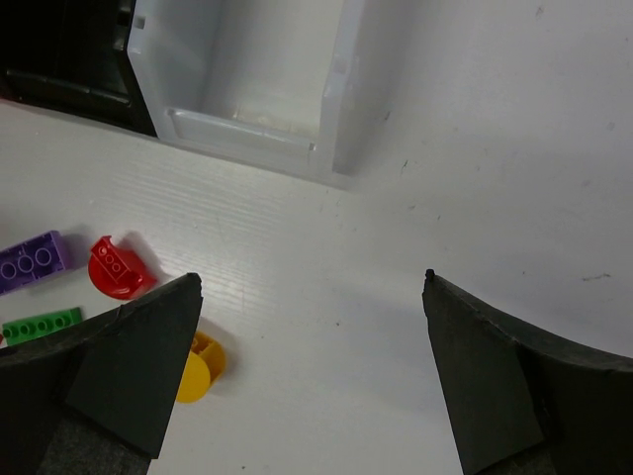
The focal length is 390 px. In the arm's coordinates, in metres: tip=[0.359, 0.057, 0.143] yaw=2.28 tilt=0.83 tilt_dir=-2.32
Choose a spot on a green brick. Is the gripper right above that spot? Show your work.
Green brick: at (30, 329)
Going straight down, the gripper lands at: (342, 251)
Offset right in the picture ≈ -0.248 m
Offset up in the picture ≈ -0.064 m
Picture right, in the arm's axes = (cos(yaw), sin(yaw)) = (cos(2.28), sin(2.28)) = (-0.651, 0.759)
Picture up, in the arm's axes = (-sin(yaw), cos(yaw)) = (-0.759, -0.651)
Move = offset right × picture right + offset up × picture up = -0.248 × (-0.651, 0.759) + (-0.064) × (-0.759, -0.651) = (0.210, -0.147) m
New position = tip + move = (0.359, 0.057) + (0.210, -0.147) = (0.569, -0.090) m
Distance to move = √(0.210² + (-0.147)²) = 0.256 m
Lined up (within 0.02 m)? 0.256 ≥ 0.02, so no
